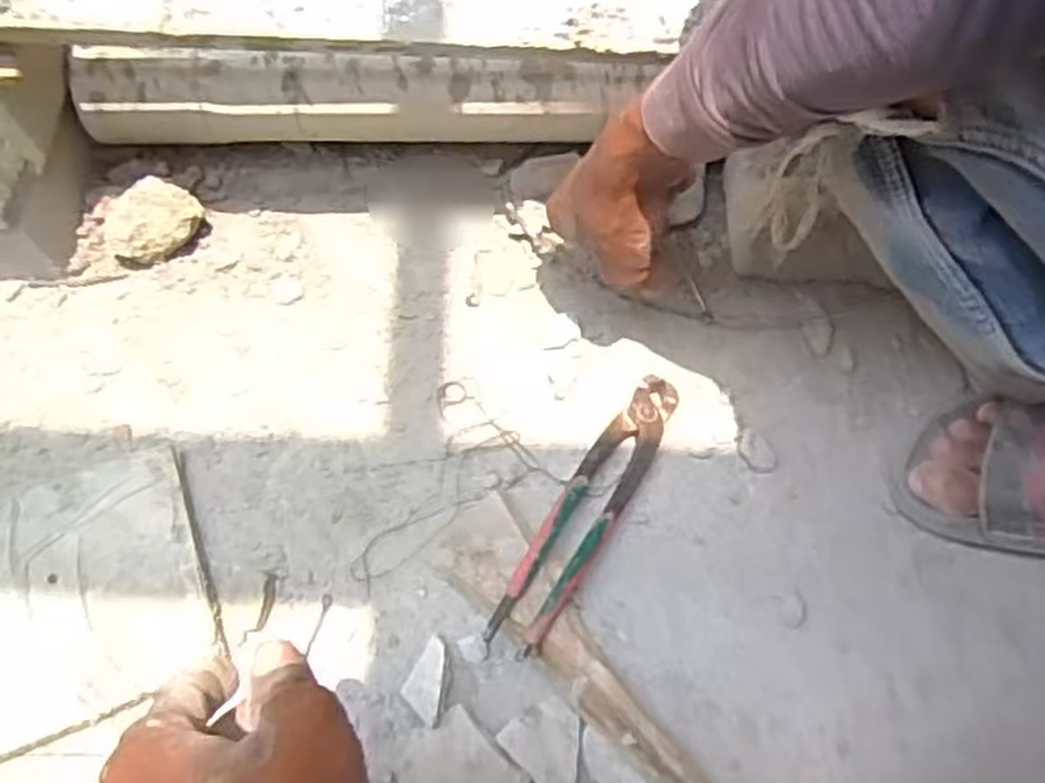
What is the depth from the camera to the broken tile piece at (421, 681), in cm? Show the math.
Opposite edges: (436, 634), (424, 725)
Actual size parallel to the image plane ≈ 5.5 cm
Apparent size = √((436 - 424)² + (725 - 634)²) = 92 px
Focal length ≈ 920 px
Distance = focal length × actual size / apparent size = 920 × 5.5 / 92 = 55.0 cm
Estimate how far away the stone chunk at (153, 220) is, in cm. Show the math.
Opposite edges: (110, 254), (188, 190)
Actual size parallel to the image plane ≈ 7.5 cm
Apparent size = √((188 - 110)² + (254 - 190)²) = 101 px
Distance = focal length × actual size / apparent size = 920 × 7.5 / 101 = 68.3 cm
